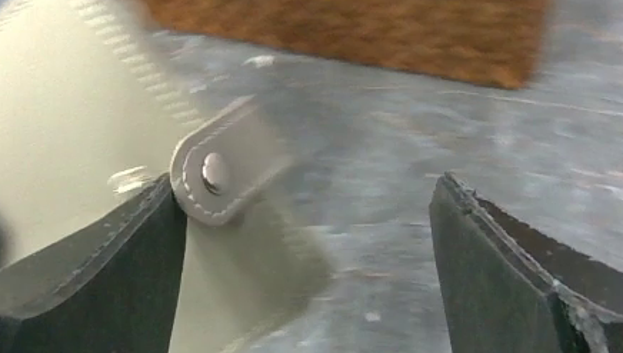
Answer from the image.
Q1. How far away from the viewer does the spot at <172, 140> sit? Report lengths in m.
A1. approximately 0.143 meters

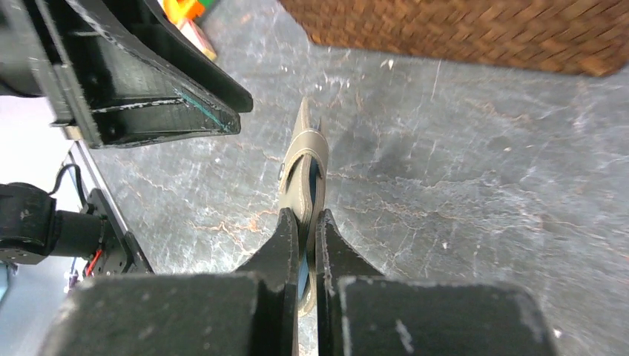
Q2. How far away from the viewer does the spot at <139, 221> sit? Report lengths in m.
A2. approximately 0.441 meters

